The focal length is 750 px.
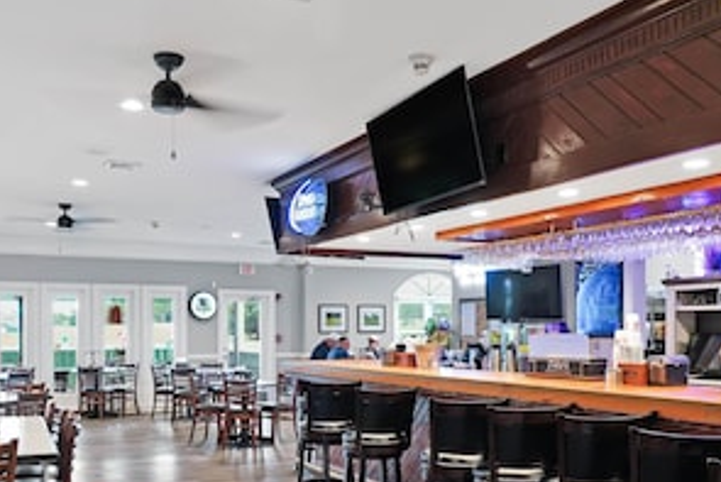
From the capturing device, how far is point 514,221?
7.45m

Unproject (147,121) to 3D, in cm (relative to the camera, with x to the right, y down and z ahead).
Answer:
(-156, -86, 547)

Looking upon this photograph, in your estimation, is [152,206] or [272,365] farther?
[272,365]

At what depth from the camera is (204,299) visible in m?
13.8

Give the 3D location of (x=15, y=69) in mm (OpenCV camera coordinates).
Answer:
(-2046, -1000, 4422)

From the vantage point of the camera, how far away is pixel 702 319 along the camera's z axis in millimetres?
7908

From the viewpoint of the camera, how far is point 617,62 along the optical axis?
3.86m

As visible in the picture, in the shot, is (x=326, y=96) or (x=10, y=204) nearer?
(x=326, y=96)

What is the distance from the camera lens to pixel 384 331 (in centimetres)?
1532

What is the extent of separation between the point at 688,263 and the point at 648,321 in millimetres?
746

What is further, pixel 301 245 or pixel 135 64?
pixel 301 245

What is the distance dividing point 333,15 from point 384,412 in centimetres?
256

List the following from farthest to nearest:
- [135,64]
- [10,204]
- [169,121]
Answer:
[10,204] → [169,121] → [135,64]

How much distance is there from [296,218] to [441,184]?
2554 millimetres

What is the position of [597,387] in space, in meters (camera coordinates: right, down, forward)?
(1.27, 0.80, 4.06)

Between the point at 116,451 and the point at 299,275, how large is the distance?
6610mm

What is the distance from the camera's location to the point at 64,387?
12453 mm

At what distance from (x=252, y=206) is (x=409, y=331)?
731cm

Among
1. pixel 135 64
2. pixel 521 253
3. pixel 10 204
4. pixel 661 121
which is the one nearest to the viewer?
pixel 661 121

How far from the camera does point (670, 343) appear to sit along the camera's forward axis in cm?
803

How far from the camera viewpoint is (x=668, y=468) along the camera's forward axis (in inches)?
113

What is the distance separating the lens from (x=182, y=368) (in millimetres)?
11700

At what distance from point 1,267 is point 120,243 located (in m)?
2.02
